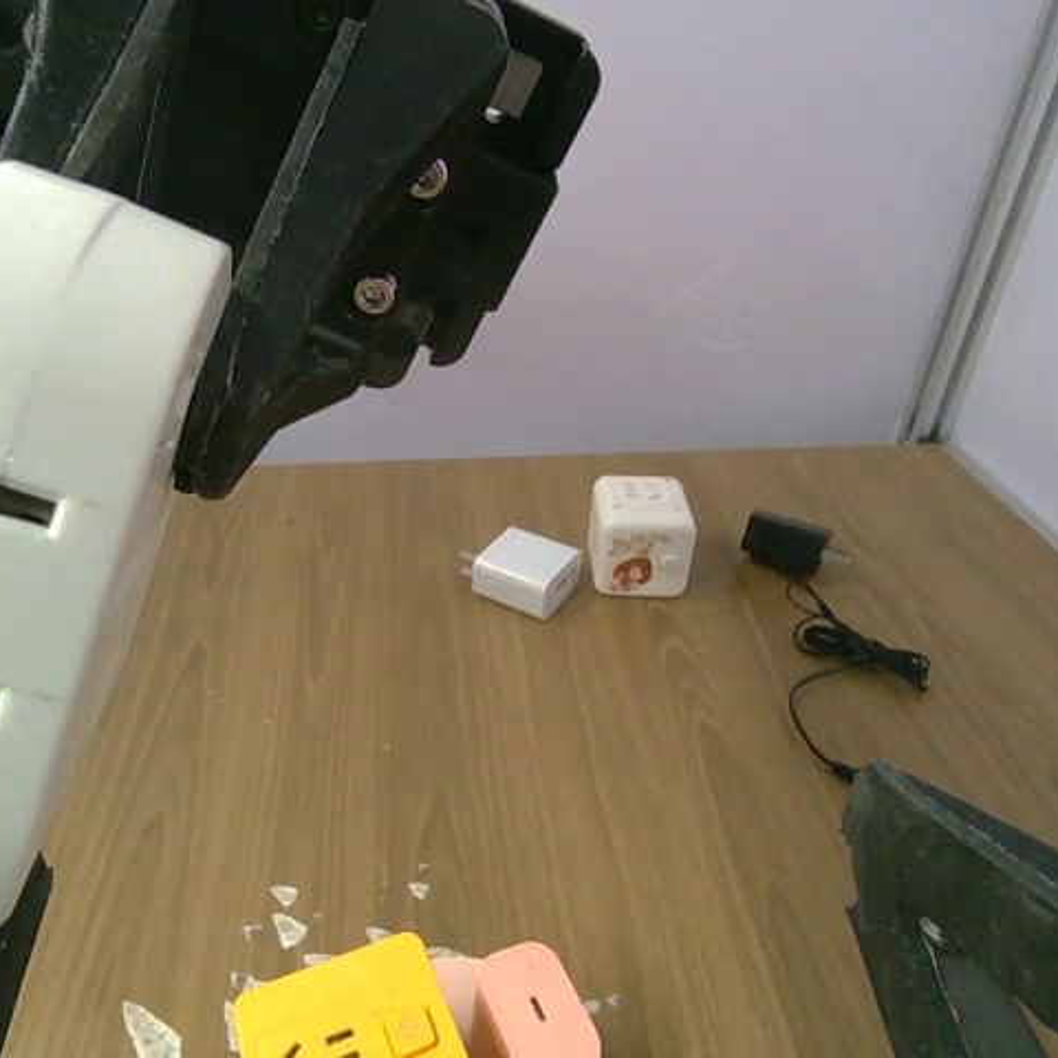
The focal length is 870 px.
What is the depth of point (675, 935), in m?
0.36
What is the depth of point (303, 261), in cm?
9.1
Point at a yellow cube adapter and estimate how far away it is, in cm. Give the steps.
Pixel: (364, 1003)
Edge pixels: (243, 995), (441, 995)
Apparent span = 441 - 243 = 198 px
Actual span ≈ 5.8 cm
Depth = focal length · actual span / apparent span = 870 · 5.8 / 198 = 25.5 cm
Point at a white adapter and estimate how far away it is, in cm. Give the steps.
Pixel: (527, 571)
Edge pixels: (479, 554), (574, 589)
Apparent span = √((574 - 479)² + (589 - 554)²) = 101 px
Actual span ≈ 6.3 cm
Depth = focal length · actual span / apparent span = 870 · 6.3 / 101 = 54.3 cm
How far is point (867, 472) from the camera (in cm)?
66.6
